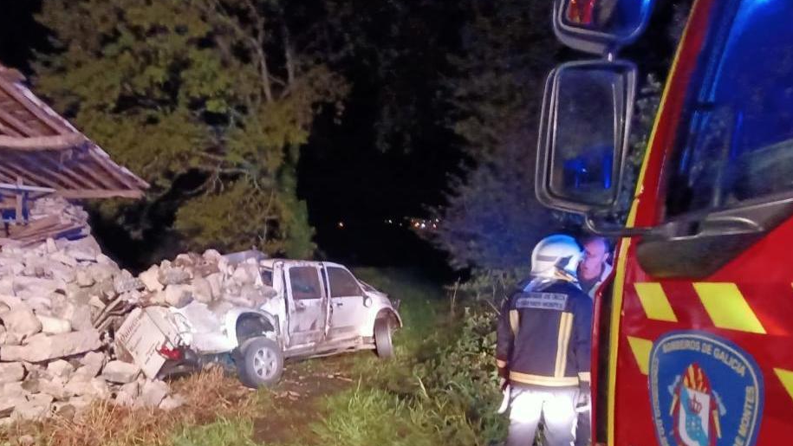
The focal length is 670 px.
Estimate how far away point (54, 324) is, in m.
6.344
